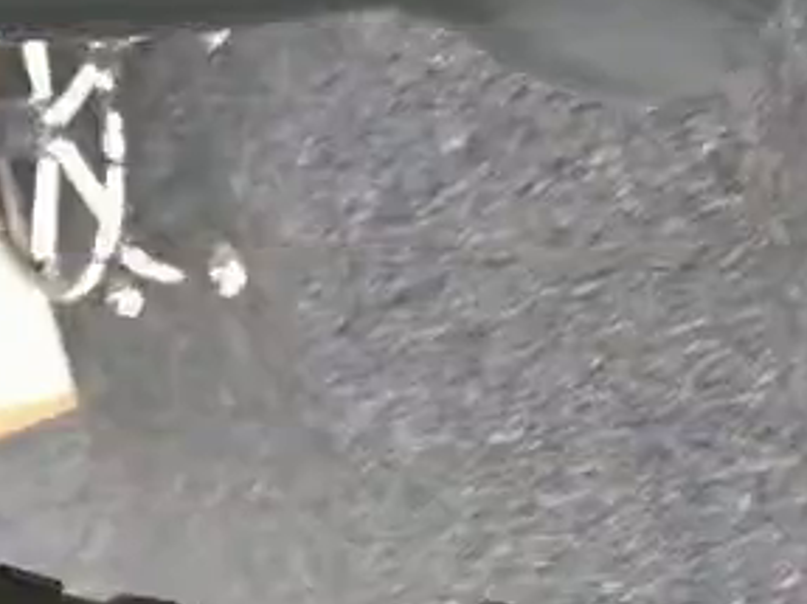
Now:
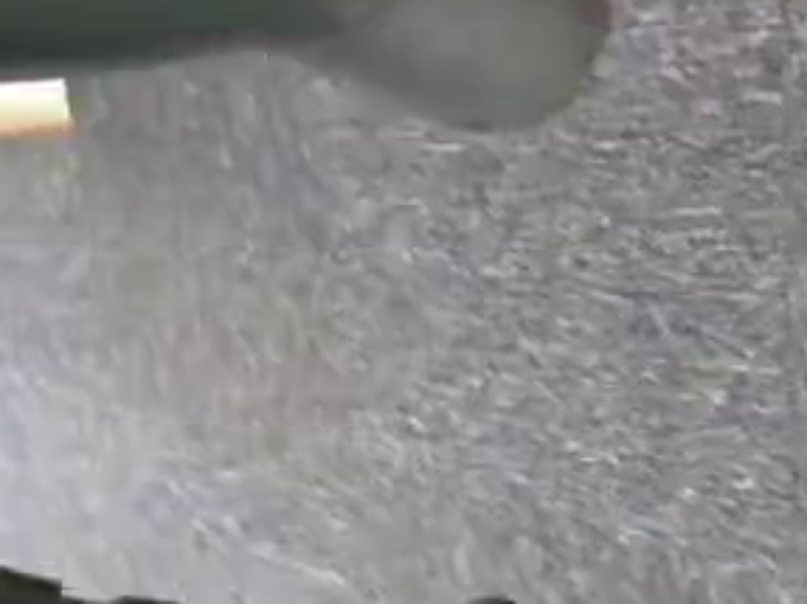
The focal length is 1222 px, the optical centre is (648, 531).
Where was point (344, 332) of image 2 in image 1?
[367, 535]
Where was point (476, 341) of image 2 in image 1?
[496, 509]
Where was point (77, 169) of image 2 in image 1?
[89, 446]
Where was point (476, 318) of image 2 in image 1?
[492, 487]
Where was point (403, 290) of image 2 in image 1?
[416, 479]
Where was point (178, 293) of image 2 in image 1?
[201, 539]
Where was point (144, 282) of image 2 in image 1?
[168, 536]
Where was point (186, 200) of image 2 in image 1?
[196, 447]
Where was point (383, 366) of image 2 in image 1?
[411, 558]
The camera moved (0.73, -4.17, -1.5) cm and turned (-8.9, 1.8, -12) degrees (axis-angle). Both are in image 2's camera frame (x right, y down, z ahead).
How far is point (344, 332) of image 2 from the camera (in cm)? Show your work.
Match in image 1: (367, 535)
Lens distortion: small
With the camera's turn undone = (367, 535) rotated by (8.9, -1.8, 12) degrees = (347, 280)
Disparity in y = 280 - 332 = -52 px
Pixels from centre = 280 - 531 = -251 px
Depth = (focal length · move down - pixels from centre · move ahead) / disparity = (1222 · (-4.17) - (-251) · (-1.5)) / (-52) = (-5095.74 - 376.5) / (-52) = -5472.24 / (-52) = 105.2 cm
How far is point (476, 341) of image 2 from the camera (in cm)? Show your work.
Match in image 1: (496, 509)
Lens distortion: small
With the camera's turn undone = (496, 509) rotated by (8.9, -1.8, 12) degrees = (482, 282)
Disparity in y = 282 - 341 = -59 px
Pixels from centre = 282 - 531 = -249 px
Depth = (focal length · move down - pixels from centre · move ahead) / disparity = (1222 · (-4.17) - (-249) · (-1.5)) / (-59) = (-5095.74 - 373.5) / (-59) = -5469.24 / (-59) = 92.7 cm
